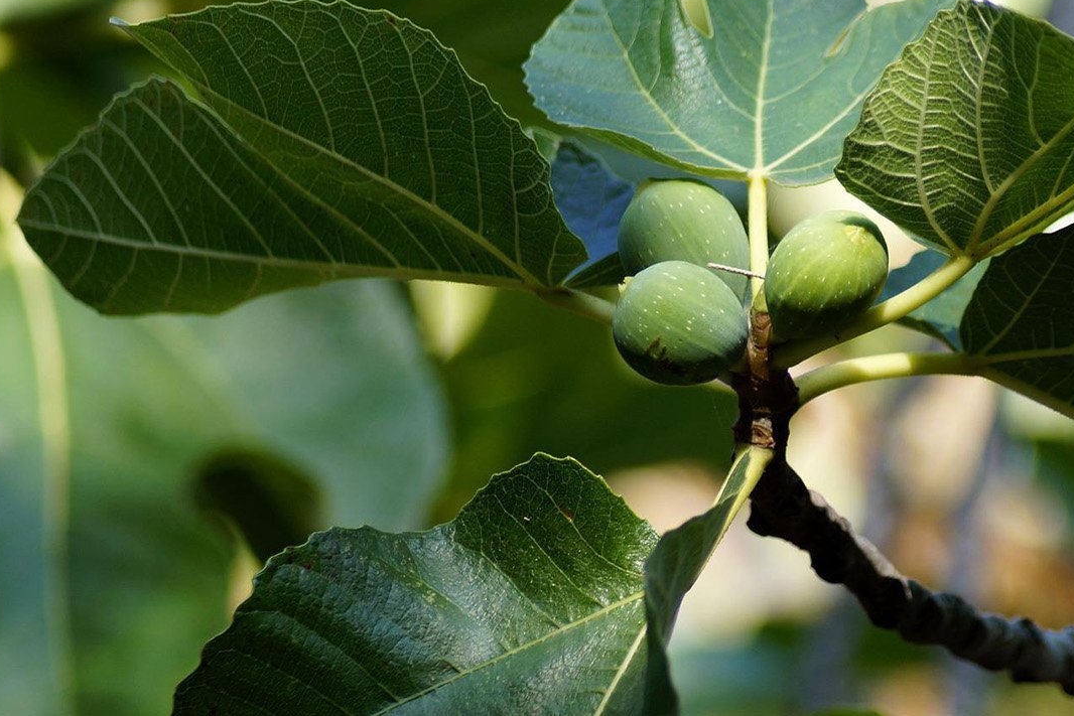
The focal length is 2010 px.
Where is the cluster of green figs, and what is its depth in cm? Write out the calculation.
Pixel: (716, 290)
Edge pixels: (622, 293), (885, 263)
Span in the image = sqrt((885 - 622)^2 + (293 - 263)^2) = 265 px
Real span ≈ 6.9 cm
Distance from the camera = focal length * real span / span in the image = 2010 * 6.9 / 265 = 52.3 cm
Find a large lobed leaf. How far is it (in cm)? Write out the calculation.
Pixel: (295, 166)
Edge pixels: (28, 193), (539, 157)
Span in the image = sqrt((539 - 28)^2 + (193 - 157)^2) = 512 px
Real span ≈ 14.4 cm
Distance from the camera = focal length * real span / span in the image = 2010 * 14.4 / 512 = 56.5 cm
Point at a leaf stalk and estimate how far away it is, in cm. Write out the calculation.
Pixel: (882, 370)
Edge pixels: (796, 383), (973, 358)
Span in the image = sqrt((973 - 796)^2 + (383 - 358)^2) = 179 px
Real span ≈ 5.0 cm
Distance from the camera = focal length * real span / span in the image = 2010 * 5.0 / 179 = 56.1 cm
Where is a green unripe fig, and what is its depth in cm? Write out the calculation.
Pixel: (679, 324)
Edge pixels: (616, 309), (747, 341)
Span in the image = sqrt((747 - 616)^2 + (341 - 309)^2) = 135 px
Real span ≈ 3.5 cm
Distance from the camera = focal length * real span / span in the image = 2010 * 3.5 / 135 = 52.1 cm
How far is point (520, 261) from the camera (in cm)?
56.7
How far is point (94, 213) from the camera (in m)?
0.59
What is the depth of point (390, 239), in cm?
57.2
